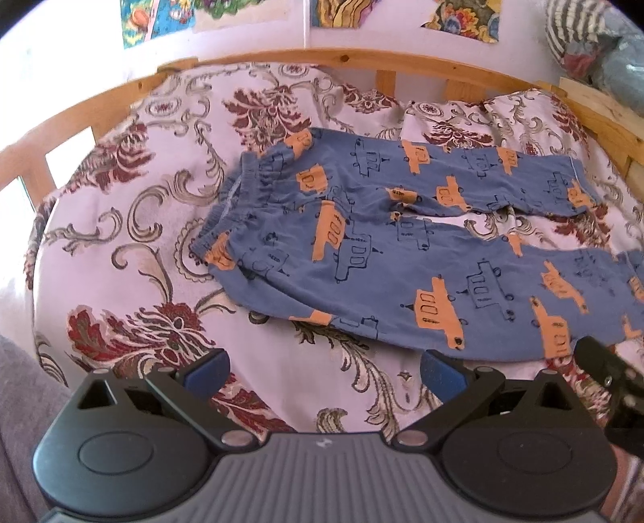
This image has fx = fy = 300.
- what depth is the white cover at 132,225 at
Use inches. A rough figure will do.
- approx. 10 in
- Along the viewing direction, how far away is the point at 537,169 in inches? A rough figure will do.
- approx. 17 in
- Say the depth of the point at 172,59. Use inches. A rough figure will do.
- approx. 24 in
